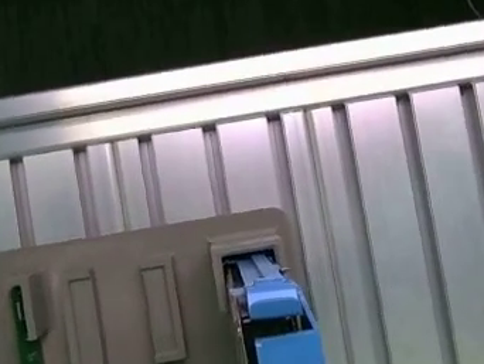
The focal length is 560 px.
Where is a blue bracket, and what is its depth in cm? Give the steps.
Location: (289, 356)
Endpoints: (253, 342), (316, 326)
Size in the image = sqrt((316 - 253)^2 + (342 - 326)^2) = 65 px
Actual size ≈ 2.2 cm
Distance from the camera = focal length * actual size / size in the image = 560 * 2.2 / 65 = 19.0 cm
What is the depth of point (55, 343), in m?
0.33
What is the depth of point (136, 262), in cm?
32.7
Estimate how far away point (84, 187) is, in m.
0.34
